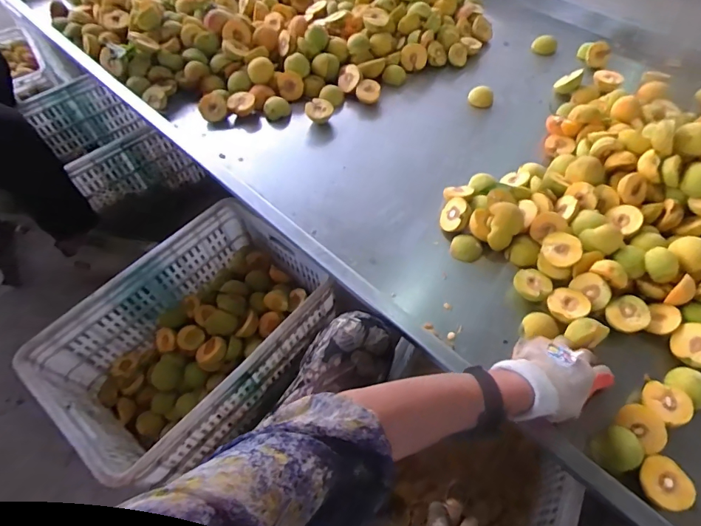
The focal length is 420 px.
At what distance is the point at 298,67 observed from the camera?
1021mm

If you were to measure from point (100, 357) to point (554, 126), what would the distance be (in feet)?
3.711

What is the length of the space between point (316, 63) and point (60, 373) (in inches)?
35.22

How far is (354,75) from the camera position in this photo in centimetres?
101.0

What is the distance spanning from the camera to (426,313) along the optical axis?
2.216 feet

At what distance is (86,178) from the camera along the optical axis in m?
1.215

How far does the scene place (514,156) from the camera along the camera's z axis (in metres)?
0.870

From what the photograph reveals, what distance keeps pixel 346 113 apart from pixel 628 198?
0.618 meters

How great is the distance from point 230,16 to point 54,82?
0.847 m

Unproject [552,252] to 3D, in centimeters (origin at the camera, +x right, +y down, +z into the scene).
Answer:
(32.8, -1.7, 66.2)

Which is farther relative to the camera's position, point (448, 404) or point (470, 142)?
point (470, 142)

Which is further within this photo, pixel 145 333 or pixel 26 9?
pixel 26 9

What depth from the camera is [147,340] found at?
1.094m

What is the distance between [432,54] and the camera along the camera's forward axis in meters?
1.049

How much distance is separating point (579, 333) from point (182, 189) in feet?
4.244

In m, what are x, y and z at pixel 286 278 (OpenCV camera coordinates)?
(-0.156, 0.038, 1.070)

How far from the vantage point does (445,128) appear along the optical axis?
3.111 feet

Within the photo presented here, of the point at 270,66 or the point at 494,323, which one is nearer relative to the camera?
the point at 494,323

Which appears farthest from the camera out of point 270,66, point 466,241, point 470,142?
point 270,66

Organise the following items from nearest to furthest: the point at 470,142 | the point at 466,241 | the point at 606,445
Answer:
the point at 606,445, the point at 466,241, the point at 470,142

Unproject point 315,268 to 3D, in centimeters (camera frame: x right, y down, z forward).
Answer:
(-7.9, 1.3, 99.5)

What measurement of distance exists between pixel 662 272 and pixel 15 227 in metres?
1.807

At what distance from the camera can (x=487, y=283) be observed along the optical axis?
72.3 centimetres
